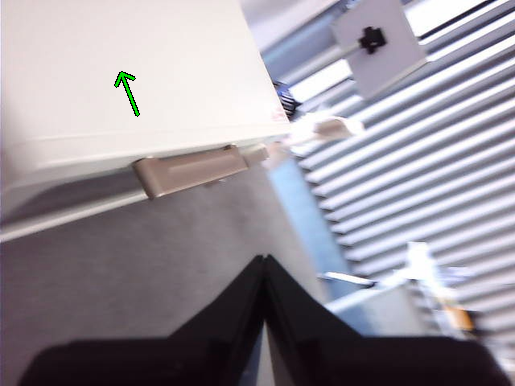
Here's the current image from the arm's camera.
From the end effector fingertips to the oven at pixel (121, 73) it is 17.6 cm.
